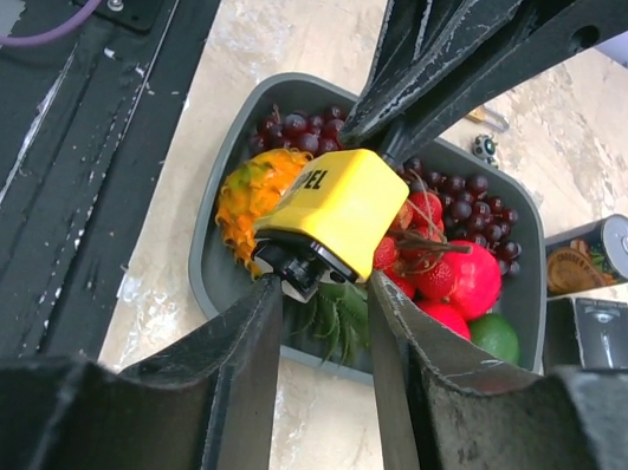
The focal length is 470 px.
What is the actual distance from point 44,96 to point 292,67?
24.4 centimetres

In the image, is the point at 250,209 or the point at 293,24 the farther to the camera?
the point at 293,24

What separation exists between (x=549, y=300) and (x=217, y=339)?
554 millimetres

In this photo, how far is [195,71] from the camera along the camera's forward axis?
46.2 centimetres

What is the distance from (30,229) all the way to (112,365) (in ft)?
0.400

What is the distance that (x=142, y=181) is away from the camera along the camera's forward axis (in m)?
0.412

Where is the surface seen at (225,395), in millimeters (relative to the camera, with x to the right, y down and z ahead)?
(-12, 23, 66)

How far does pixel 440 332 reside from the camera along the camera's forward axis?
0.307ft

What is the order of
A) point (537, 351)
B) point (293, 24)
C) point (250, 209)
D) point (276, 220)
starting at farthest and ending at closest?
point (293, 24)
point (537, 351)
point (250, 209)
point (276, 220)

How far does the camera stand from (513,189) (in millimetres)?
506

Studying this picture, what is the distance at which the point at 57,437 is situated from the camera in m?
0.033

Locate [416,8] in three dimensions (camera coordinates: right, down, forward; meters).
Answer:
(0.039, -0.085, 0.172)

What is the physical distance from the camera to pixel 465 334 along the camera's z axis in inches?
16.20

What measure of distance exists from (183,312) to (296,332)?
0.095 meters

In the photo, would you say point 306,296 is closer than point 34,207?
Yes

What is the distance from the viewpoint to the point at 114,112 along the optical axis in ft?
1.362

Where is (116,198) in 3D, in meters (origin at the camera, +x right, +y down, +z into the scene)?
(-0.168, -0.031, 0.399)

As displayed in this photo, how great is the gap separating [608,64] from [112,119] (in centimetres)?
81.2

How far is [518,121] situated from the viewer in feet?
2.098

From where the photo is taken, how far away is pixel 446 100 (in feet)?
0.505

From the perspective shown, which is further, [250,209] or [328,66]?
[328,66]

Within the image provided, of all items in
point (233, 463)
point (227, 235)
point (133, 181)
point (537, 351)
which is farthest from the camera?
point (537, 351)

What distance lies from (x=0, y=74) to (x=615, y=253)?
0.597 meters
